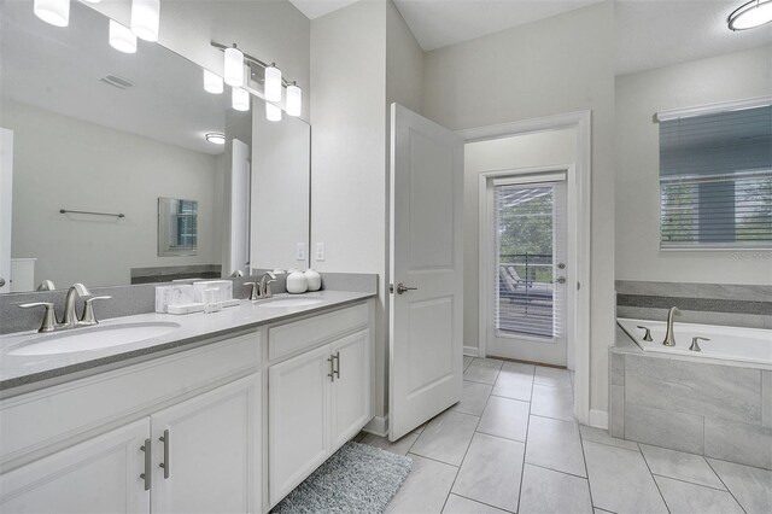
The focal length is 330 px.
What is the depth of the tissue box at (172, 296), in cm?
143.3
